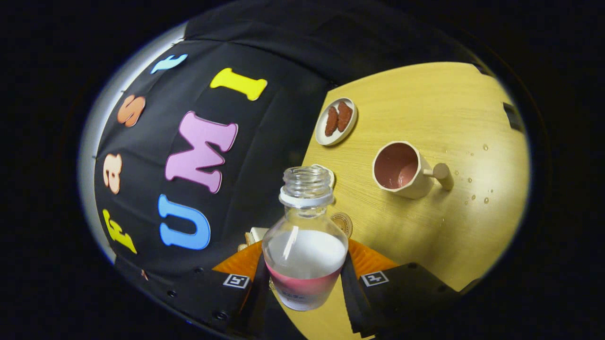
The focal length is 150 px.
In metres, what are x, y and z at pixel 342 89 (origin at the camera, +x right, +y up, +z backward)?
(0.170, 0.472, -0.604)

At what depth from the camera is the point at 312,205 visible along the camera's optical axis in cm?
8.1

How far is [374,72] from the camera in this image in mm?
665

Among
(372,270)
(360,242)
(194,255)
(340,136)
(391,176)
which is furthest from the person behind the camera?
(194,255)

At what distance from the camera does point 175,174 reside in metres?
0.523

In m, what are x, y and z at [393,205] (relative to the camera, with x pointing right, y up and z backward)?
(0.178, -0.068, -0.273)

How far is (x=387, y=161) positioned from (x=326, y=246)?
209 mm

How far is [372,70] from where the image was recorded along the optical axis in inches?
25.87

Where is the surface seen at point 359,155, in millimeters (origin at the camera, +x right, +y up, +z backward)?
(149, 67, -413)

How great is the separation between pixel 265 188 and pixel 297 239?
0.654m

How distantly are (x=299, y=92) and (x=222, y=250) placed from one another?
1.055m

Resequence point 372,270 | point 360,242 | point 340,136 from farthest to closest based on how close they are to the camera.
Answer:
1. point 340,136
2. point 360,242
3. point 372,270

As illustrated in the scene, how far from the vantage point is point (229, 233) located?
649 millimetres

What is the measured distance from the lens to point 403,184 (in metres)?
0.252

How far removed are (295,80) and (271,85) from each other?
15.8 cm

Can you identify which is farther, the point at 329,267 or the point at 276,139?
the point at 276,139

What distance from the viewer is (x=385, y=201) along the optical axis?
29.4 centimetres

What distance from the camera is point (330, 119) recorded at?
1.874 feet

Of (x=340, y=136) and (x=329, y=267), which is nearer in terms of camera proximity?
(x=329, y=267)

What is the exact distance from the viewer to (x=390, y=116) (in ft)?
1.127

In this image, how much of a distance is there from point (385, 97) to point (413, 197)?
35.2cm

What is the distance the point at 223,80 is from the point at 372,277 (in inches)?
36.43

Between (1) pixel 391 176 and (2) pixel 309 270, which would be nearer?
(2) pixel 309 270
